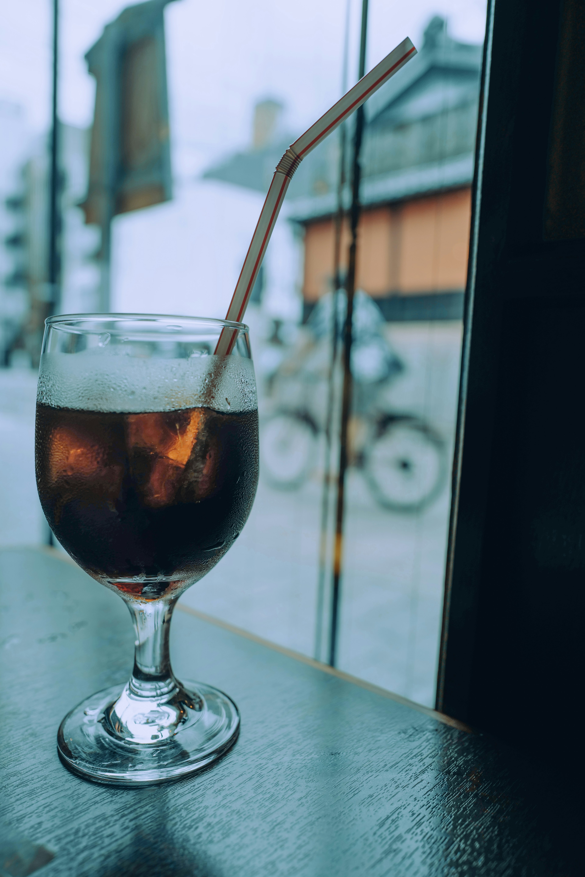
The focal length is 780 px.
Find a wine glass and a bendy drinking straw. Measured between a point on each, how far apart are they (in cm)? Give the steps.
Wine glass: pixel (145, 514), depth ≈ 25.8 cm
Bendy drinking straw: pixel (288, 171), depth ≈ 26.7 cm
Difference across the image ≈ 12.5 cm
Depth difference = 26.7 - 25.8 = 0.9 cm
Distance = √(difference across the image² + depth difference²) = √(12.5² + 0.9²) = 12.5 cm
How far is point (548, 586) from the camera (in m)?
0.28
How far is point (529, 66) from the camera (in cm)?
27.2
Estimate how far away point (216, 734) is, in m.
0.27
